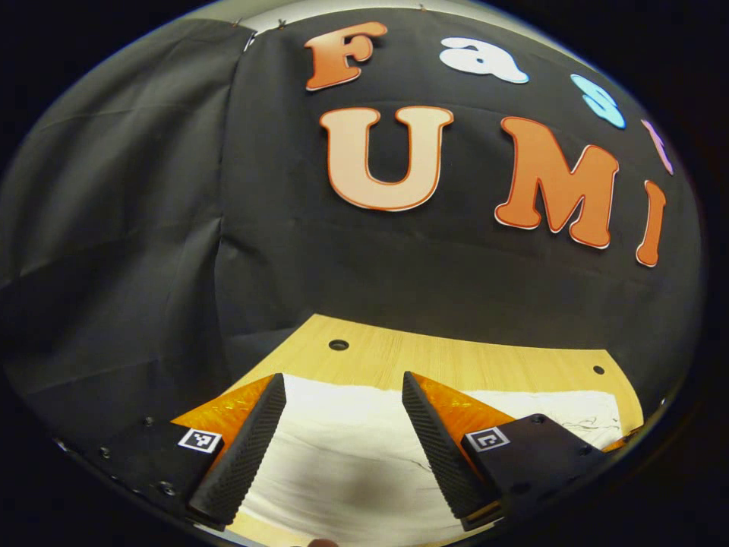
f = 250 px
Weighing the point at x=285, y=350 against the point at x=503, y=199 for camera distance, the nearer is the point at x=503, y=199.
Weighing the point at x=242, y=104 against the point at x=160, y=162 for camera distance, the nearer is the point at x=160, y=162.
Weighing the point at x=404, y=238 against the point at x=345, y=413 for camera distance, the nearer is the point at x=345, y=413.
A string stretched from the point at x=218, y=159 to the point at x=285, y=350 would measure 0.635 m.
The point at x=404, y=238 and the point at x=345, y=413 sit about 0.467 m from each other.
